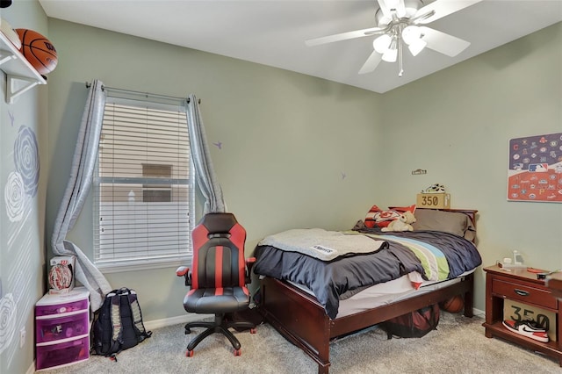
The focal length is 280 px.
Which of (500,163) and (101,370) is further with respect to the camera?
(500,163)

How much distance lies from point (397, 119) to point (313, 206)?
1.76 m

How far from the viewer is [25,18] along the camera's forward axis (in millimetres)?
1891

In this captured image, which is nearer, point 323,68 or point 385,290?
point 385,290

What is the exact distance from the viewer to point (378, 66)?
3.23 metres

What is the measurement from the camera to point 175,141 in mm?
2805

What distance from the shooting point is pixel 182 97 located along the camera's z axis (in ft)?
9.18

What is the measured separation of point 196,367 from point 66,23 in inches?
117

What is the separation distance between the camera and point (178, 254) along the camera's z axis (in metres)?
2.79

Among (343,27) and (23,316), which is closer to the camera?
(23,316)

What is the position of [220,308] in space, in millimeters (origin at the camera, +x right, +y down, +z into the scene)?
(-451, 911, 2107)

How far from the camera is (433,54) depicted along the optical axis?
2.98 m

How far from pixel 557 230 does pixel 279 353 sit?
2.62 m

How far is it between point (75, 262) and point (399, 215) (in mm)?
3268

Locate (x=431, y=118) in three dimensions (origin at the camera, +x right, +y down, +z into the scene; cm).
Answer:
(187, -86, 349)

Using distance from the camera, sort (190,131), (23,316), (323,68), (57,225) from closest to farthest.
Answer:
1. (23,316)
2. (57,225)
3. (190,131)
4. (323,68)

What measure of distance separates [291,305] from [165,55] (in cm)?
260

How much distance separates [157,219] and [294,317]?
5.12 ft

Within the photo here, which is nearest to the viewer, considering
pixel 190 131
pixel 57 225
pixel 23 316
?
pixel 23 316

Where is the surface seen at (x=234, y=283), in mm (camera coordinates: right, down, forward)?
(-417, 870, 2545)

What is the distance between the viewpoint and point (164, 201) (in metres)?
2.74

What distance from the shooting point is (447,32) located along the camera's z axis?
2.56m

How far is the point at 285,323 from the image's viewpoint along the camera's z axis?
7.98ft
